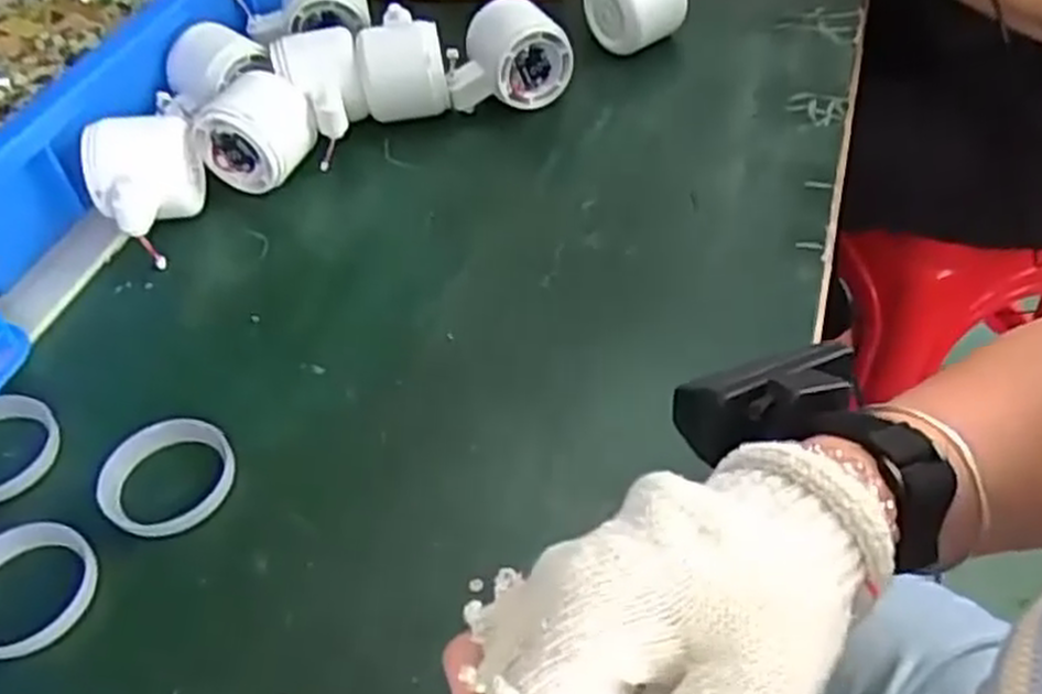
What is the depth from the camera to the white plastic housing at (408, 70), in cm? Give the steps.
Opposite edges: (392, 3), (416, 120)
Physical span parallel to the image plane ~ 7.8 cm
Apparent span = sqrt((416 - 392)**2 + (120 - 3)**2) = 119 px
Focal length ~ 880 px
Distance = focal length * physical span / apparent span = 880 * 7.8 / 119 = 57.7 cm
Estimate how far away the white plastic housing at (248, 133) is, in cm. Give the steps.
Opposite edges: (293, 83), (215, 177)
Physical span parallel to the image plane ~ 7.5 cm
Apparent span = sqrt((293 - 215)**2 + (177 - 83)**2) = 122 px
Distance = focal length * physical span / apparent span = 880 * 7.5 / 122 = 54.1 cm
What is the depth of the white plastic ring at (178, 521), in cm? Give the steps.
Opposite edges: (96, 479), (235, 479)
Physical span parallel to the image plane ~ 6.4 cm
Apparent span = 235 - 96 = 139 px
Distance = focal length * physical span / apparent span = 880 * 6.4 / 139 = 40.5 cm
